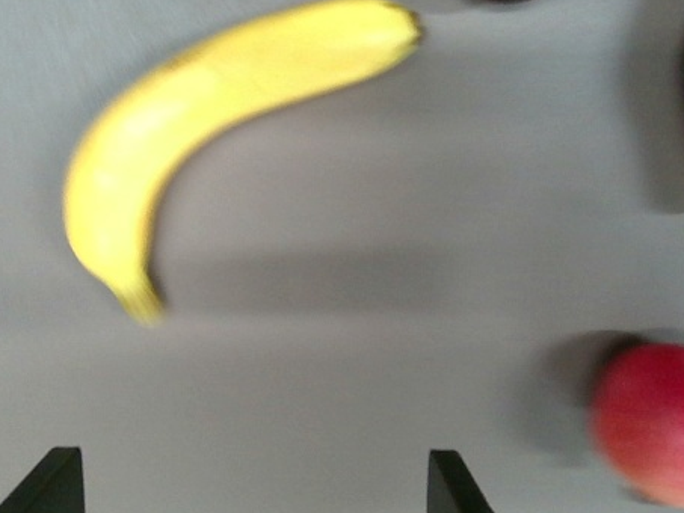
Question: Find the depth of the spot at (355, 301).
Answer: 310 mm.

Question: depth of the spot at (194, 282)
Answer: 297 mm.

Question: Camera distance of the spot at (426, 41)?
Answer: 274 mm.

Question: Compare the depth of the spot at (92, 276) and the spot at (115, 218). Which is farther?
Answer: The spot at (92, 276).

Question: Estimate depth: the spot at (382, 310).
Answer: 314 mm.

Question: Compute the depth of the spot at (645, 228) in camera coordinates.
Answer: 315 mm.

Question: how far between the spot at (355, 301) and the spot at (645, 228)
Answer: 154 mm.

